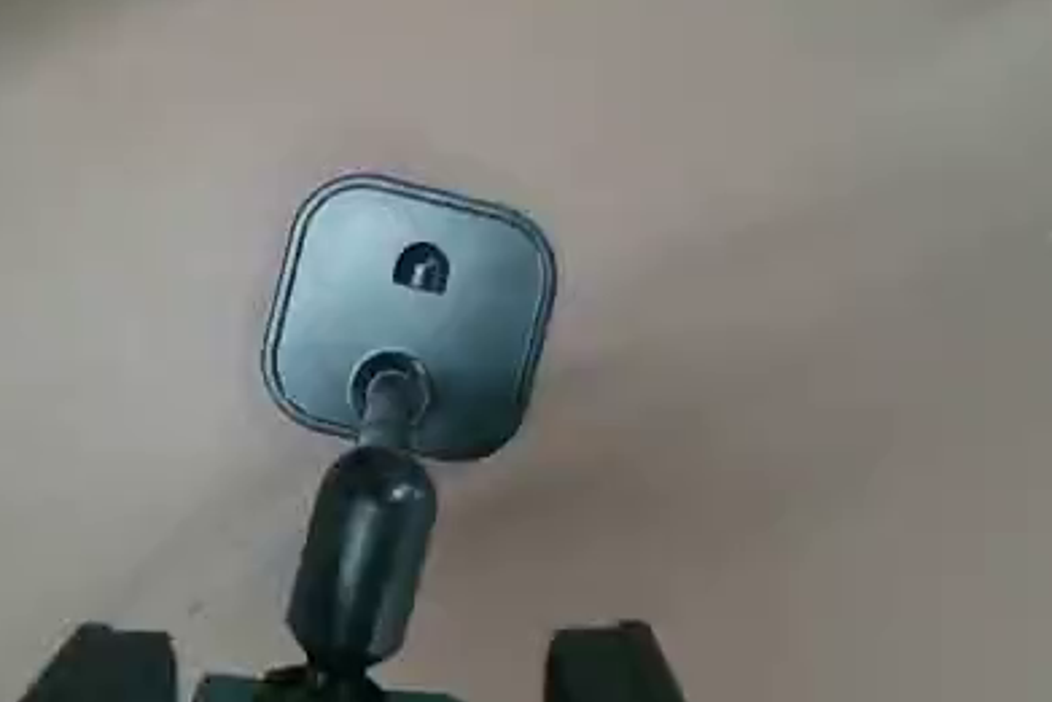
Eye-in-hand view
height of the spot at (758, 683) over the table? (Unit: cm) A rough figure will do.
~0cm
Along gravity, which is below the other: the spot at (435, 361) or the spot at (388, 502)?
the spot at (435, 361)
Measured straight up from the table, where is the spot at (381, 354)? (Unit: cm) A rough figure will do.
~2cm
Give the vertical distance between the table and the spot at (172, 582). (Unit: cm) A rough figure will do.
~0cm
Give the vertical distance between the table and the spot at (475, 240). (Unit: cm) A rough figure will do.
~2cm
